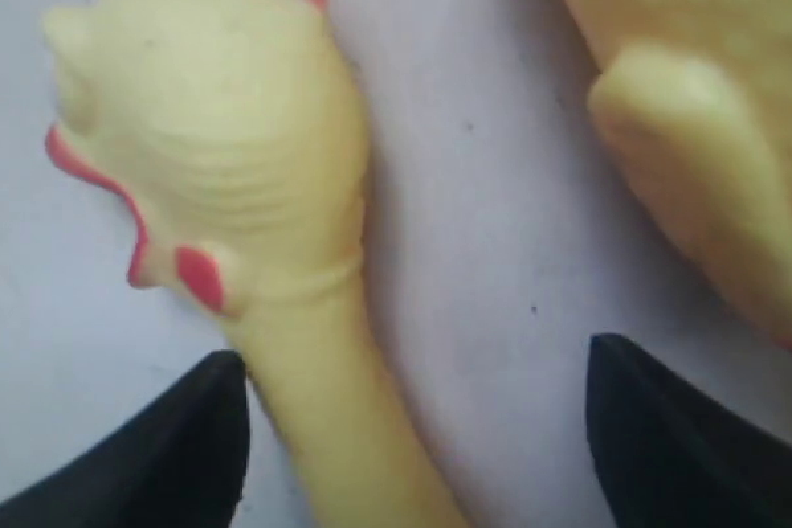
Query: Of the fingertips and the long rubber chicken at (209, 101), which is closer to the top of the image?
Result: The long rubber chicken at (209, 101)
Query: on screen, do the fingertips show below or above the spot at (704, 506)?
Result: Above
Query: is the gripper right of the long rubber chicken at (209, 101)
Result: Yes
